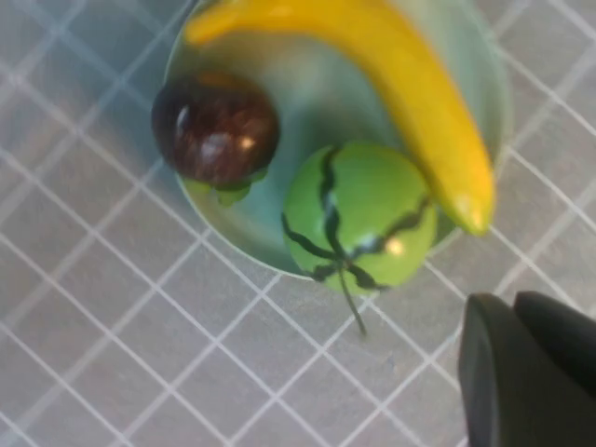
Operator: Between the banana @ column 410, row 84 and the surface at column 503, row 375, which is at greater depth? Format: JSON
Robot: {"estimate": "banana @ column 410, row 84"}
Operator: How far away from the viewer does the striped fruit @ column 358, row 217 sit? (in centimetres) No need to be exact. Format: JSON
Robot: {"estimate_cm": 23}
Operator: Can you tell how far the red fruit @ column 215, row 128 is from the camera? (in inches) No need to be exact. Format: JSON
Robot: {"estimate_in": 10}
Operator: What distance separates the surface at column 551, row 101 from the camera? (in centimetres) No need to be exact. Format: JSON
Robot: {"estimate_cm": 30}
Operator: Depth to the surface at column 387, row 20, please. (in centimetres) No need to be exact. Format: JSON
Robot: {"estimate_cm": 26}
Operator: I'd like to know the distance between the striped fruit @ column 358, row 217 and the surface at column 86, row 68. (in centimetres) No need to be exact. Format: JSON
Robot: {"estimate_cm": 16}
